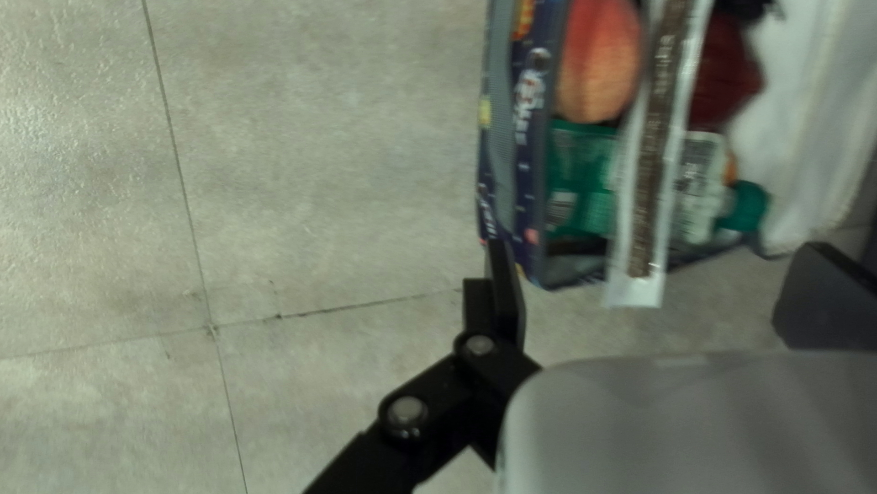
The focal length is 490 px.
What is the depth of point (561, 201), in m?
0.283
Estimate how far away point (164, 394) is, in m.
0.317
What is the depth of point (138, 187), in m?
0.267
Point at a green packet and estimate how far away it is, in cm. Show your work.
Position in the image: (580, 206)
Endpoints: (578, 237), (581, 124)
Apparent span = √((581 − 578)² + (237 − 124)²) = 113 px
True span ≈ 6.7 cm
Depth = focal length × true span / apparent span = 490 × 6.7 / 113 = 29.1 cm
